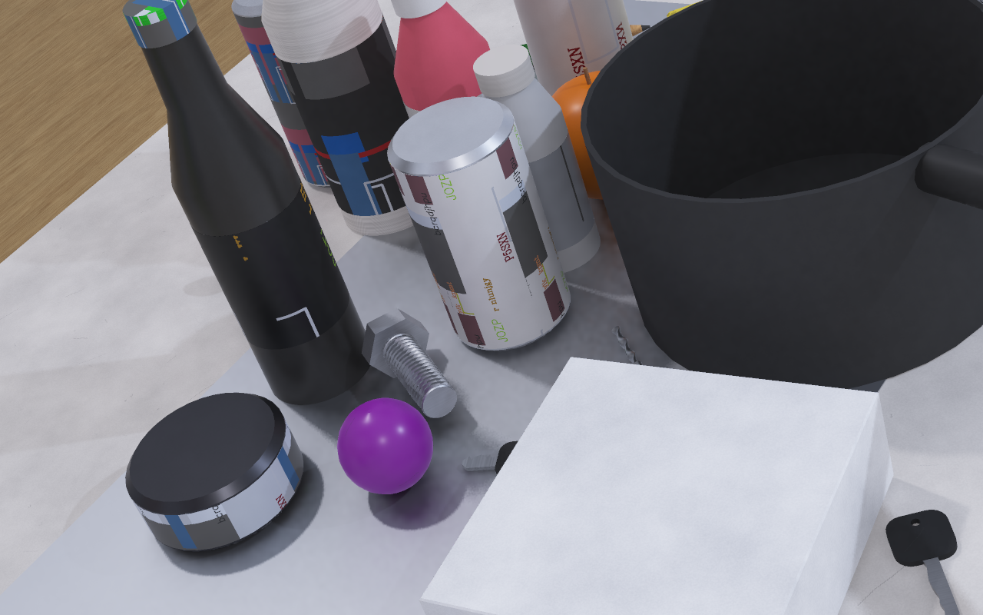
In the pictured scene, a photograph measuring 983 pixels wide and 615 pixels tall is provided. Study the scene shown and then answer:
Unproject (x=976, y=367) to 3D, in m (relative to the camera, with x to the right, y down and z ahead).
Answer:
(0.223, 0.028, 0.727)

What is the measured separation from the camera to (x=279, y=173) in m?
0.777

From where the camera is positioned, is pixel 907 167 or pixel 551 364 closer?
pixel 907 167

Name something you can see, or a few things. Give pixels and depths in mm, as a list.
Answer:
- key [925,549]: 649 mm
- bolt [408,360]: 811 mm

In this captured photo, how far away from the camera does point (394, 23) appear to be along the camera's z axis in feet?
3.873

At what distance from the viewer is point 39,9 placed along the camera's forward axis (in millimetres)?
4035

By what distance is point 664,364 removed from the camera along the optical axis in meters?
0.789

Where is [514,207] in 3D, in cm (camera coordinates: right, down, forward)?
(1.2, -5.0, 78.6)

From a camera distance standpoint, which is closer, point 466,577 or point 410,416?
point 466,577

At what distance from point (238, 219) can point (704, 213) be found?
0.763 feet

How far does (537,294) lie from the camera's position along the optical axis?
81.5 cm

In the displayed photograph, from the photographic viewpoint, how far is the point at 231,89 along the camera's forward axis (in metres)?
0.766

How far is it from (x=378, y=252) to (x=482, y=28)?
0.261 m

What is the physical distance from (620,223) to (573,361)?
72 mm

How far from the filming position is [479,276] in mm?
799

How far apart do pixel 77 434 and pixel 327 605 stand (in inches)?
9.23

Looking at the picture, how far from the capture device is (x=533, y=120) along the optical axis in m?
0.821

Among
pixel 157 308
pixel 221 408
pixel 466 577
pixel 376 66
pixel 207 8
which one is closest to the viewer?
pixel 466 577
